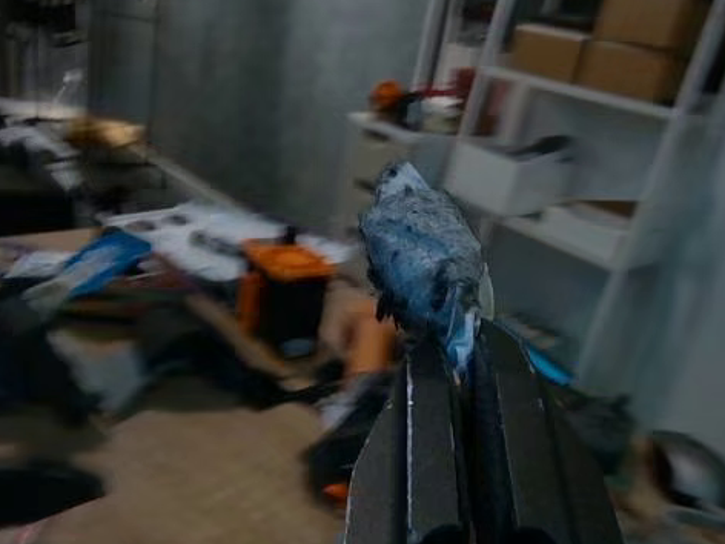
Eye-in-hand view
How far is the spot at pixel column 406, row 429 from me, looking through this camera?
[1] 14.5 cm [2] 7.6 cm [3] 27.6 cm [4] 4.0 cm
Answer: 2
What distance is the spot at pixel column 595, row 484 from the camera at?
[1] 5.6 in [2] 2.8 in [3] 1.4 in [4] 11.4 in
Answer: 2
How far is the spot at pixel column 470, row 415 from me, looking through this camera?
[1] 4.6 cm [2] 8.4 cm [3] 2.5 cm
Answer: 2
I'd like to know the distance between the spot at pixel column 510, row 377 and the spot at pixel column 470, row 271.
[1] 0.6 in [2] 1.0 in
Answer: 2
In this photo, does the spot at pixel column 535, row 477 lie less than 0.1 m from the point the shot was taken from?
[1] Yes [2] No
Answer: 1
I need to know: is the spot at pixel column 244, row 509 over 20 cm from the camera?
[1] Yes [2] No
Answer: 1
